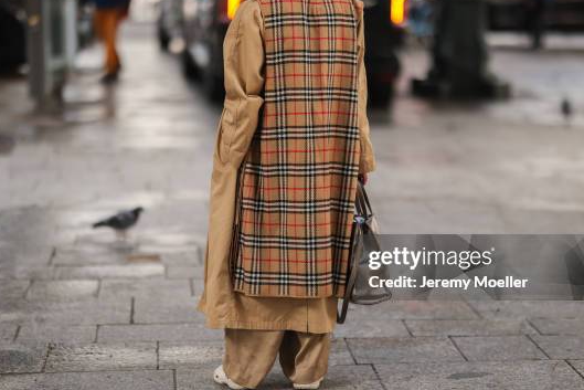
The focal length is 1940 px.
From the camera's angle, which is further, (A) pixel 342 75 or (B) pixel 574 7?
(B) pixel 574 7

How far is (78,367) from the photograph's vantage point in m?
7.60

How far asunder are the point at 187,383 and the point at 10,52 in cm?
1478

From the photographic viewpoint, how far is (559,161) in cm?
1601

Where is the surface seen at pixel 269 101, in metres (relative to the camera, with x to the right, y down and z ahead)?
(-0.08, -0.33, 6.86)

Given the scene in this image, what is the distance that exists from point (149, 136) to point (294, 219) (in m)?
10.8

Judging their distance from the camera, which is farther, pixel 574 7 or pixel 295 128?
pixel 574 7

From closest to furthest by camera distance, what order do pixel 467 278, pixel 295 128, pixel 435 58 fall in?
pixel 295 128
pixel 467 278
pixel 435 58

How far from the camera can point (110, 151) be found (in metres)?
16.2

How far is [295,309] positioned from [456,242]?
168 inches

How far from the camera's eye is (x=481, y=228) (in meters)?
11.9

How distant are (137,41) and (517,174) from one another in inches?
1054

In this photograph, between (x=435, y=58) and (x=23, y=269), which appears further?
(x=435, y=58)

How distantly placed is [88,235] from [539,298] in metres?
3.07

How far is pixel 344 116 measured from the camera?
23.1 feet

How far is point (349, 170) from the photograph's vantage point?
7.04m

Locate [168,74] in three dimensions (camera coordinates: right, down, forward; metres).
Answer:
(-1.77, -1.73, 27.78)

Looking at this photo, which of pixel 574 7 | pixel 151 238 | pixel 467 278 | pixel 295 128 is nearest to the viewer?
pixel 295 128

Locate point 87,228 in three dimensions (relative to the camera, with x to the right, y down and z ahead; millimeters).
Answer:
(-1230, 200, 11670)

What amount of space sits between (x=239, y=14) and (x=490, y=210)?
617 centimetres

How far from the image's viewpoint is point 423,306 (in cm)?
924

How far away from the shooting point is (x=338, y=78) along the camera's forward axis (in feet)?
22.9

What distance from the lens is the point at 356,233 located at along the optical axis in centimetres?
700
